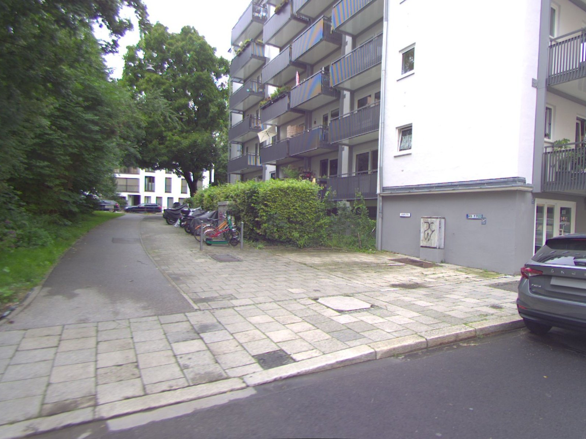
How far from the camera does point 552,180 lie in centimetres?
916

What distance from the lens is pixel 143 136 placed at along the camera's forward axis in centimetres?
3612

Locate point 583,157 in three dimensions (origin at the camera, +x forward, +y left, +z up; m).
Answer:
(8.52, -7.19, 1.48)

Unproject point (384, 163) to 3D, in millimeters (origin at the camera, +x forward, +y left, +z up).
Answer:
(13804, -3559, 2084)

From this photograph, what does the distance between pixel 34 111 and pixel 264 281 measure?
21.2ft

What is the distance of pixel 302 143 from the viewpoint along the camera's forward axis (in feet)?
66.5

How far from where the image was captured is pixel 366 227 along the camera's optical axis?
14570 mm

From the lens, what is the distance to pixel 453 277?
8.45 metres

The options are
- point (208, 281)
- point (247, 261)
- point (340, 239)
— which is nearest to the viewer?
point (208, 281)

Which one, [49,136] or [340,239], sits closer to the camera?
[49,136]

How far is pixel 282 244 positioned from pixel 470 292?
742 centimetres

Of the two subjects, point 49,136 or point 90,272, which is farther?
point 49,136

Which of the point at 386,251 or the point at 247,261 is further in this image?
the point at 386,251

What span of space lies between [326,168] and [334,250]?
9.39m

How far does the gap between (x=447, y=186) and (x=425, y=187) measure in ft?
3.29

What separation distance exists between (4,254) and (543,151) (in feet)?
44.2

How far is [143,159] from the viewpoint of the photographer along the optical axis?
35.0m

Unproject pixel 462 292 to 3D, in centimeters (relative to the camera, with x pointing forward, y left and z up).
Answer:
(686, -332, -138)

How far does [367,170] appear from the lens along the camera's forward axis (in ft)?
57.9

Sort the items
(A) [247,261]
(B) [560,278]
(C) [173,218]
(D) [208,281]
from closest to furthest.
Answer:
(B) [560,278] → (D) [208,281] → (A) [247,261] → (C) [173,218]

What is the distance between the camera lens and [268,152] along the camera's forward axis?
24371 millimetres

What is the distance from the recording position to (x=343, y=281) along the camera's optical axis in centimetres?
758

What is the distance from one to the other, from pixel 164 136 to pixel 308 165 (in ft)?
58.6
